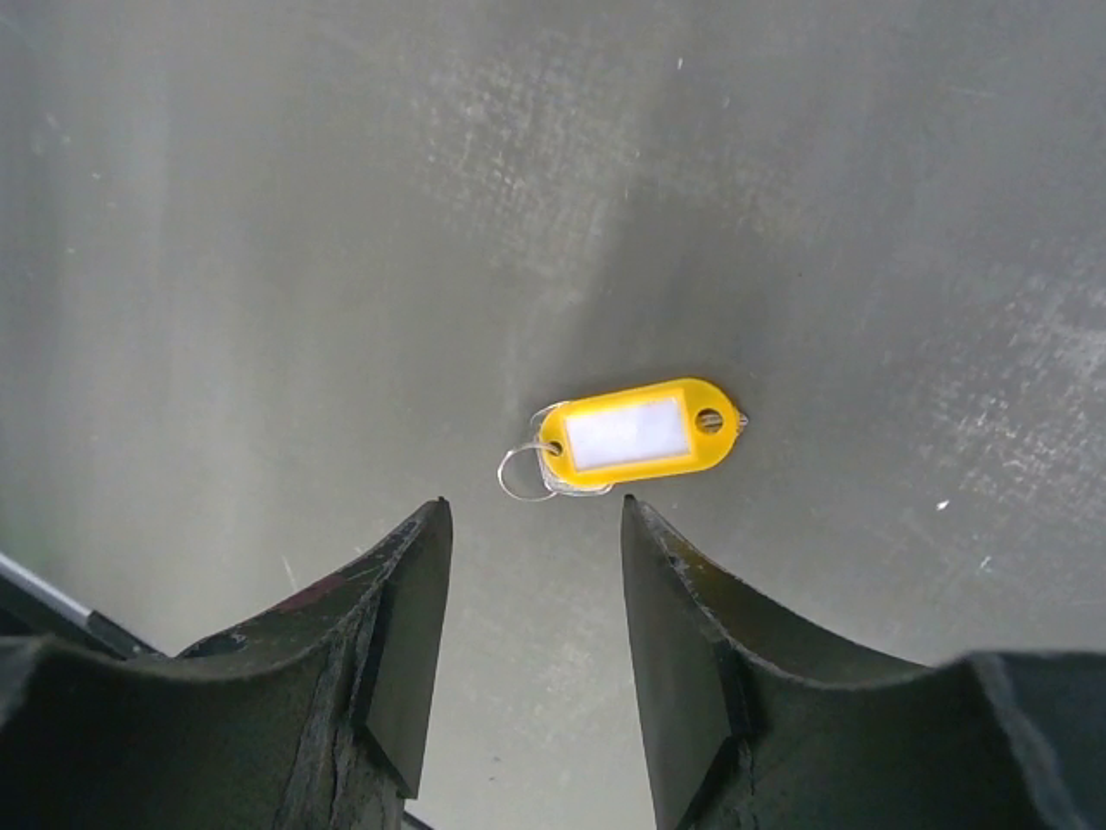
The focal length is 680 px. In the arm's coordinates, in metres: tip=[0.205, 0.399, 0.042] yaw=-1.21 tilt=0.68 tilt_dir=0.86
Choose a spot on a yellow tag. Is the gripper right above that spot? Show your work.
Yellow tag: at (674, 427)
Where the gripper would land: (569, 477)
Gap right in the image ≈ 0.026 m
Gap up in the image ≈ 0.016 m
Image right, in the arm's axes = (cos(yaw), sin(yaw)) = (cos(-1.21), sin(-1.21)) = (0.353, -0.936)
Image up, in the arm's axes = (-sin(yaw), cos(yaw)) = (0.936, 0.353)
Move = gap right · image right + gap up · image up = 0.026 · (0.353, -0.936) + 0.016 · (0.936, 0.353) = (0.024, -0.019) m
New position = tip + move = (0.205, 0.399) + (0.024, -0.019) = (0.229, 0.380) m
Length of the move = √(0.024² + (-0.019)²) = 0.031 m
Lined up (within 0.02 m)? 0.031 ≥ 0.02, so no
